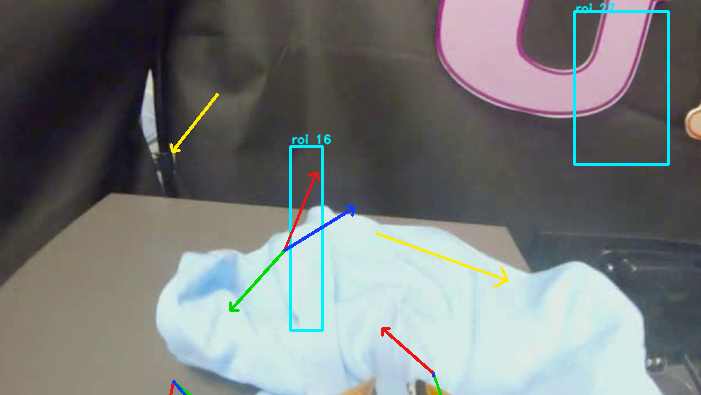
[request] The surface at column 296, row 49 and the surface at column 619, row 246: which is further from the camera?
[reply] the surface at column 296, row 49
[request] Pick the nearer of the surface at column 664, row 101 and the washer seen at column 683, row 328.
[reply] the washer seen at column 683, row 328
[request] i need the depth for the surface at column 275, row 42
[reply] approx. 43.9 cm
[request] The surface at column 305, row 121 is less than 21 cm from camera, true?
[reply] no
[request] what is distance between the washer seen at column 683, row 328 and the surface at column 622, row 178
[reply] approx. 27.6 cm
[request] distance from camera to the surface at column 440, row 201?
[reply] approx. 54.1 cm
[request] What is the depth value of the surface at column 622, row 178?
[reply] approx. 47.4 cm
